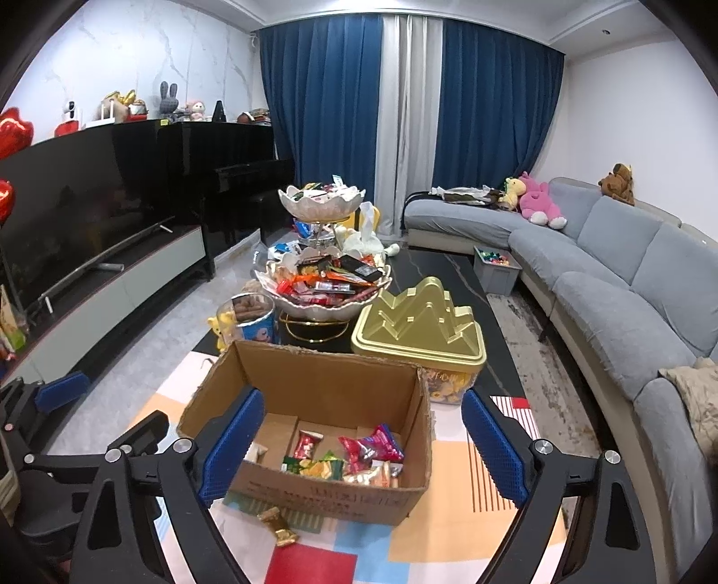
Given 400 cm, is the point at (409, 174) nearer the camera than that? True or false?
true

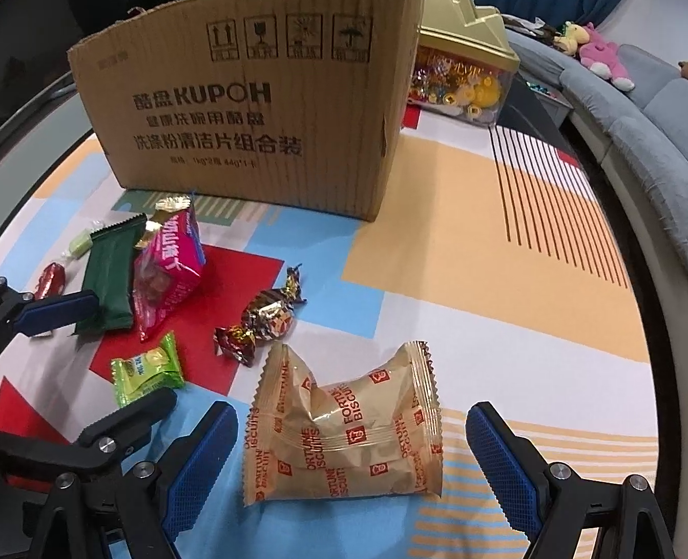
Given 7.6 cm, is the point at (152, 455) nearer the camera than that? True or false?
false

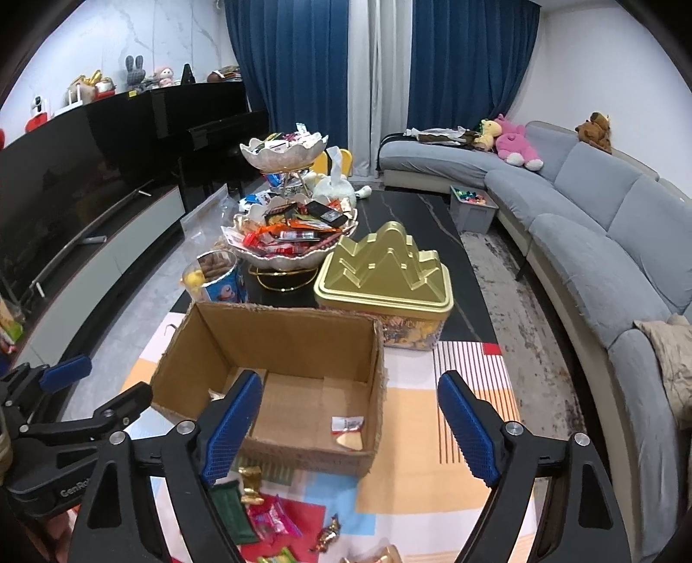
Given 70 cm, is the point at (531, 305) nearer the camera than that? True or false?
false

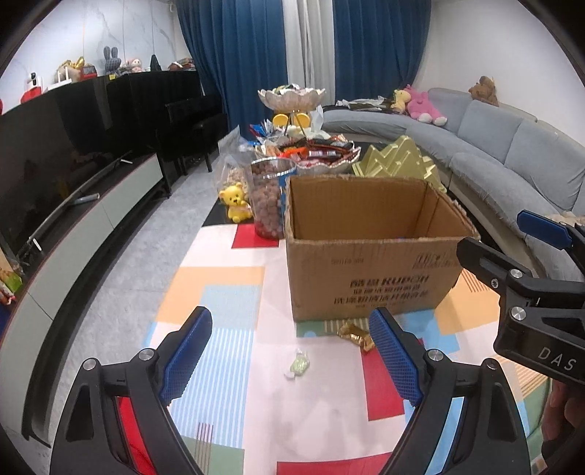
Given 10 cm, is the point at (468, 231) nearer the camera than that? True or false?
false

